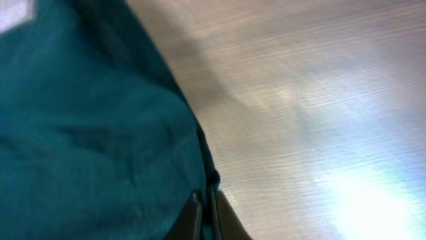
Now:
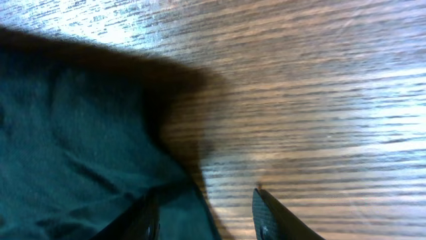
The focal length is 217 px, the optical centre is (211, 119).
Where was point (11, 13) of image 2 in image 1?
out of view
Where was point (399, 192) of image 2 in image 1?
out of view
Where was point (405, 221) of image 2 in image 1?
out of view
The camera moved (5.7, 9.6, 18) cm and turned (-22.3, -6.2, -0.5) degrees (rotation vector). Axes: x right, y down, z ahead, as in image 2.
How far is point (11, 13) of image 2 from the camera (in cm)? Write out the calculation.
Same point in image 1: out of view, so can't triangulate
Estimated depth ~ 8.2 cm
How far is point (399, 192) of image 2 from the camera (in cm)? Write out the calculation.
Same point in image 1: out of view, so can't triangulate
Estimated depth ~ 8.3 cm
